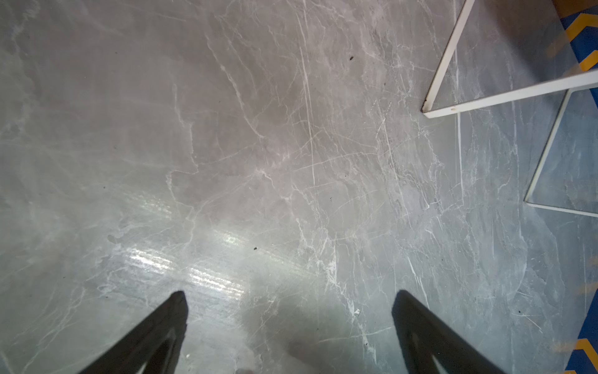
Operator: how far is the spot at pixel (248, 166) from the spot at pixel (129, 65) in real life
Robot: 107 mm
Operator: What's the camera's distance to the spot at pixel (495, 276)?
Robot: Its depth is about 348 mm.
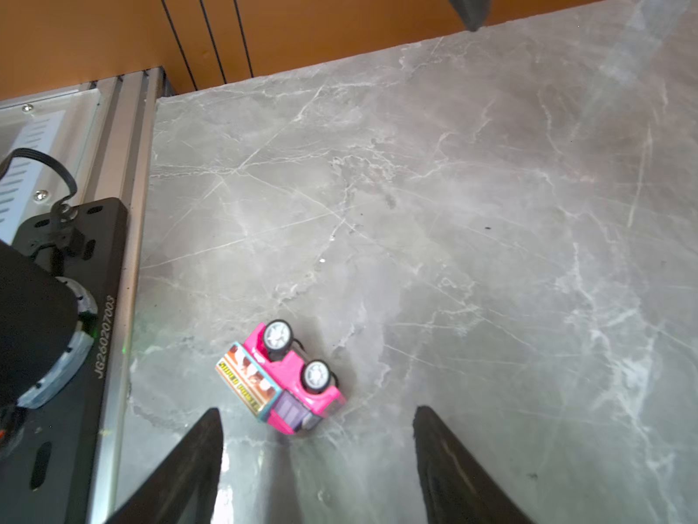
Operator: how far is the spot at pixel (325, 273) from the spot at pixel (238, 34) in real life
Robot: 317 mm
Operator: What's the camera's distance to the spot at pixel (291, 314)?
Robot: Its depth is about 159 mm.
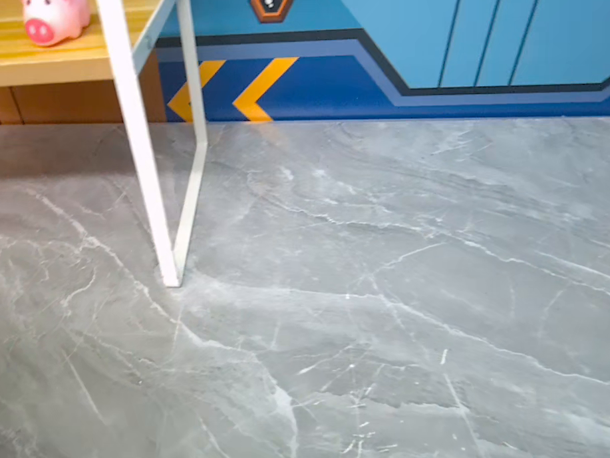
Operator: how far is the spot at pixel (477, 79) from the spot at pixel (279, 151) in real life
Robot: 239 mm
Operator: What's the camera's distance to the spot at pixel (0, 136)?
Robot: Its depth is about 492 mm.
